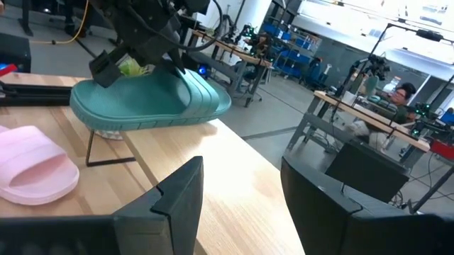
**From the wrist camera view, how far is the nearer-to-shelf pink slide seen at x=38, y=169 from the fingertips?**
roughly 372 millimetres

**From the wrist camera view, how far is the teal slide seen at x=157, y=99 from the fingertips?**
roughly 288 millimetres

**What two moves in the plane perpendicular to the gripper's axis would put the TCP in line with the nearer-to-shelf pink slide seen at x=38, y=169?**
left by 289 millimetres and down by 124 millimetres

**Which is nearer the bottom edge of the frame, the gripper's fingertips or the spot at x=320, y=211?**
the spot at x=320, y=211

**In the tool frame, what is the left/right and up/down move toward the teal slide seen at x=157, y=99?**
left by 120 millimetres and down by 33 millimetres

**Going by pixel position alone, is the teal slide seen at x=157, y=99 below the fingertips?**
no

